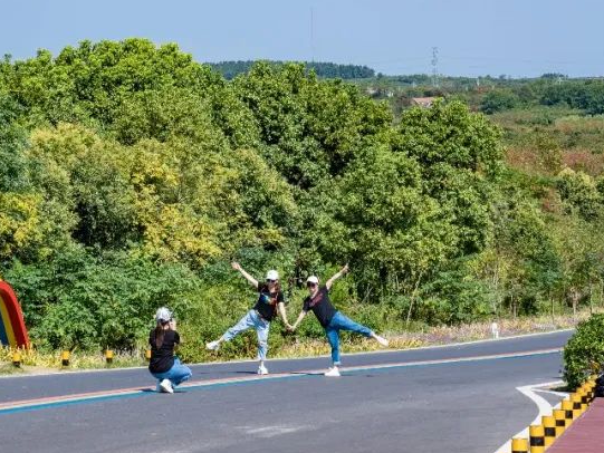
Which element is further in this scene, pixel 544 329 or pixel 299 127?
pixel 299 127

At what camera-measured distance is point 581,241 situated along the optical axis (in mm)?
69908

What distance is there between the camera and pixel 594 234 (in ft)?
237

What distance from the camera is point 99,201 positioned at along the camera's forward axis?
50.4m

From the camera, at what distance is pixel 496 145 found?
74.6 meters

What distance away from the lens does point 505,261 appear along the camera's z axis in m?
65.0

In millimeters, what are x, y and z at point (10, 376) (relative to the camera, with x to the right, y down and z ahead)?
(-5393, 2780, 24535)

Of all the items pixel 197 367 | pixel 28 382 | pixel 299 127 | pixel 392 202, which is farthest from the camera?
pixel 299 127

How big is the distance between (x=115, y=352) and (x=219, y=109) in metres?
31.8

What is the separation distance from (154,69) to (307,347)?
3941cm

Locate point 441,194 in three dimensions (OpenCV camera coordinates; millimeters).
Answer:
(6875, -1572, 65864)

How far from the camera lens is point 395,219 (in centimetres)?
5177

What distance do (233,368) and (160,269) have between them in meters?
14.9

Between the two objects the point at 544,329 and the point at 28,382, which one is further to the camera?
the point at 544,329

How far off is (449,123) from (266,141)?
32.8 ft

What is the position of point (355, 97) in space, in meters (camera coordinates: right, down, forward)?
(3.12, -7.52, 77.64)

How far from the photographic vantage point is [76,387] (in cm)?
2216

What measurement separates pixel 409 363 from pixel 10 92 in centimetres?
4464

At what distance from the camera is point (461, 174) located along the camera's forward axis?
222 ft

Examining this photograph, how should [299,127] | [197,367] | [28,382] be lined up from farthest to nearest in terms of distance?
[299,127] → [197,367] → [28,382]

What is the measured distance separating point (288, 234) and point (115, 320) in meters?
24.4

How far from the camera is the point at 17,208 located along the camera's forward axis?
147ft

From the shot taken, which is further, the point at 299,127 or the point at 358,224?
the point at 299,127
